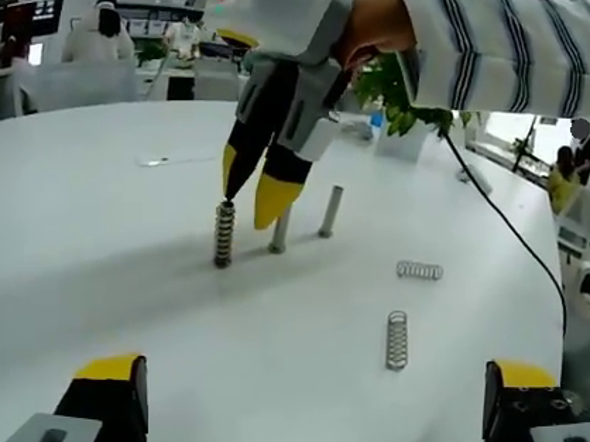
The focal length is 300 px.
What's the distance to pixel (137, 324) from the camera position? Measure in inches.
7.0

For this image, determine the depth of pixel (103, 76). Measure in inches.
35.2

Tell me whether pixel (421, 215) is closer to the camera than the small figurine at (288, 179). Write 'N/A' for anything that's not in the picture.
N/A

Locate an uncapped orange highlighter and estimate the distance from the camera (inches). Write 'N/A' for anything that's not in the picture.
N/A

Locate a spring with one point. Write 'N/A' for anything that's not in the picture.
(223, 235)

